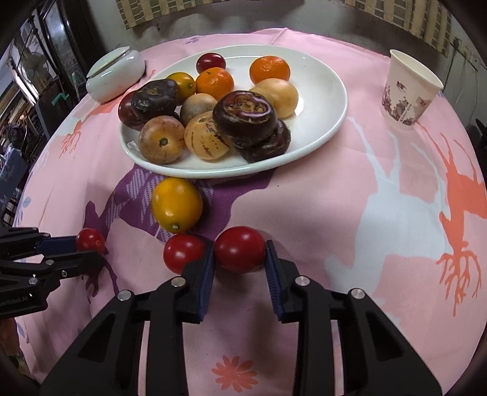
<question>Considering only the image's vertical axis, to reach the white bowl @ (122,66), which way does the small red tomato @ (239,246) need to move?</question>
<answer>up</answer>
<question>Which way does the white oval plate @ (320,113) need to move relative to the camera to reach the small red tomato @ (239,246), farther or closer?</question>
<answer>closer</answer>
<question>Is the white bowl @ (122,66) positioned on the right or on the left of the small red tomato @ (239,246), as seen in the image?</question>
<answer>left</answer>
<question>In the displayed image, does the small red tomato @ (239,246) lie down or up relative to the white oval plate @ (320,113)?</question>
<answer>down</answer>
